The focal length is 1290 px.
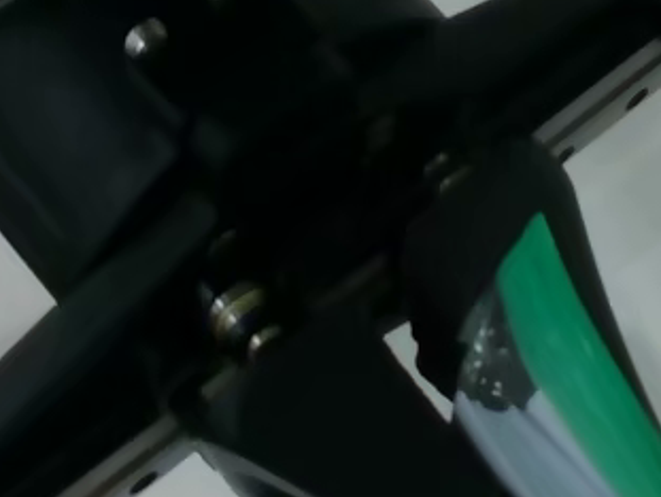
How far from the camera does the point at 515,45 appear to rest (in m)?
0.17

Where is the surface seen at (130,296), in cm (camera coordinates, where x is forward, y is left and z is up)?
(15.7, 2.4, -0.6)

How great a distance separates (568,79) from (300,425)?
0.221ft

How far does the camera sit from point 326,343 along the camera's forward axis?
0.15 metres

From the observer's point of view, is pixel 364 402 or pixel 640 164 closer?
pixel 364 402

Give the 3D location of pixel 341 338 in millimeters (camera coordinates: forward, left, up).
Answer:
(154, -1, -11)

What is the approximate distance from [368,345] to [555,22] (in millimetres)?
56

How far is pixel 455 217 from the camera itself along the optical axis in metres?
0.16

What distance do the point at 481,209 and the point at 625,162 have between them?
18.5cm

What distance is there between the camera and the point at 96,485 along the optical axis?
165mm

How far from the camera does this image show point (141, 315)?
0.16 m

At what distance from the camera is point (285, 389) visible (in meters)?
0.15

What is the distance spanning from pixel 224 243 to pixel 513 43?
0.161ft

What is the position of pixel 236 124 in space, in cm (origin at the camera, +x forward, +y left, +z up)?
(15.7, 1.1, 1.5)

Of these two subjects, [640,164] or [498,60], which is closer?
[498,60]

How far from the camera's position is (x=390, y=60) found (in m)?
0.17

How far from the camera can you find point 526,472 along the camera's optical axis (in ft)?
0.46

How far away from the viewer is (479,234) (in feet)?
0.51

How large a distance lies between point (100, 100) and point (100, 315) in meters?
0.03

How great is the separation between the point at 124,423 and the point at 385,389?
3.5 centimetres
